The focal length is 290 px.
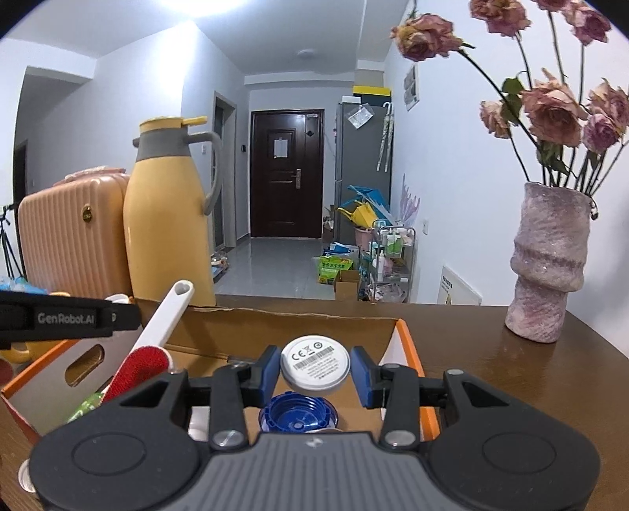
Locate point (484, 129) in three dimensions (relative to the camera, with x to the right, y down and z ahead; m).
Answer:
(0.650, -0.595, 0.878)

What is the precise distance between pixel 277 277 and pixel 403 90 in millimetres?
2221

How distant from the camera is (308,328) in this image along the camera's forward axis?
308 mm

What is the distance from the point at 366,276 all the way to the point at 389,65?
7.822ft

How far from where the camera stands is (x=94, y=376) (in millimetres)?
244

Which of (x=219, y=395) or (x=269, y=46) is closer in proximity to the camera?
(x=219, y=395)

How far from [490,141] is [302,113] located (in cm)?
394.0

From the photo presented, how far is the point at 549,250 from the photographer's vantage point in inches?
12.41

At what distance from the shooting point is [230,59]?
9.807ft

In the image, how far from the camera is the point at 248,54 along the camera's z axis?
2894mm

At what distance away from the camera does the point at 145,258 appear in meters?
0.376

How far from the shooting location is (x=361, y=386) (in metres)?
0.108

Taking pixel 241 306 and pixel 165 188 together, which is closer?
pixel 165 188

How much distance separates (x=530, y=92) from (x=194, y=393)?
349mm

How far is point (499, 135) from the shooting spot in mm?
360

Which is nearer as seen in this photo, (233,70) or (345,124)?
(345,124)

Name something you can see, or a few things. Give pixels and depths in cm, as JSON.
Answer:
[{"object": "blue cap", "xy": [298, 415], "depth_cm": 23.5}, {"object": "brown table", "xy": [531, 377], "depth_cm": 28.6}, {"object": "CE label", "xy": [315, 368], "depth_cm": 13.9}]

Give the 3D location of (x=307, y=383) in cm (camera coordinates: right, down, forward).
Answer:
(-0.4, 4.6, 13.0)
